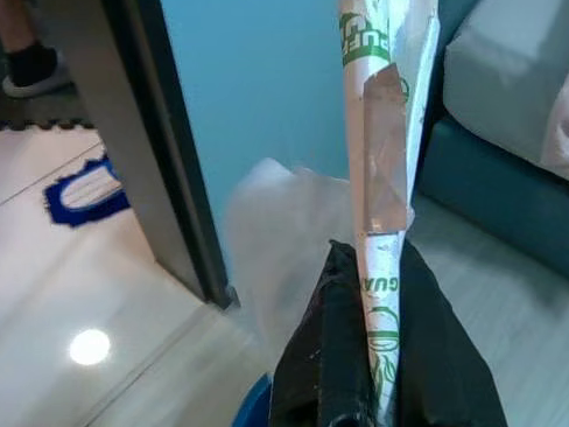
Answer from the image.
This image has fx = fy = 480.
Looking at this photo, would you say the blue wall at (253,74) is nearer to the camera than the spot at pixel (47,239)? Yes.
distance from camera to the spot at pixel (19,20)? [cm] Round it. 106 cm.
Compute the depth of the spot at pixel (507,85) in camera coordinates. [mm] 696 mm.
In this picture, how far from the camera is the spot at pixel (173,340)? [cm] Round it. 83 cm.
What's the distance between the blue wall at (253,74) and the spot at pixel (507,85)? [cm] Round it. 40 cm.
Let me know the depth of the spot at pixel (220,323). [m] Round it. 0.84 m.
